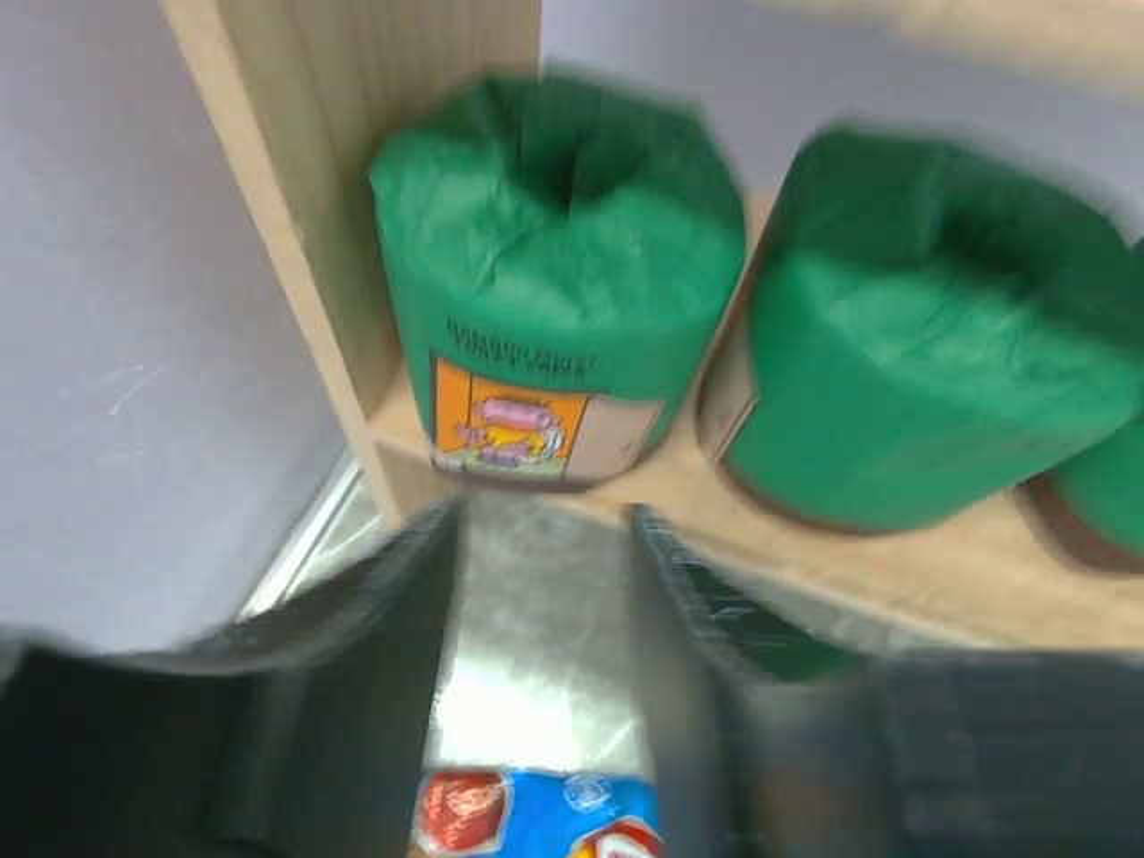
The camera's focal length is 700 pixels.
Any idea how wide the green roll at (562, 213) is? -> 4.1 in.
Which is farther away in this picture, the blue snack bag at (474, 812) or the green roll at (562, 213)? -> The blue snack bag.
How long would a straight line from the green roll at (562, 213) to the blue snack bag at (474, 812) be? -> 13.3 in.
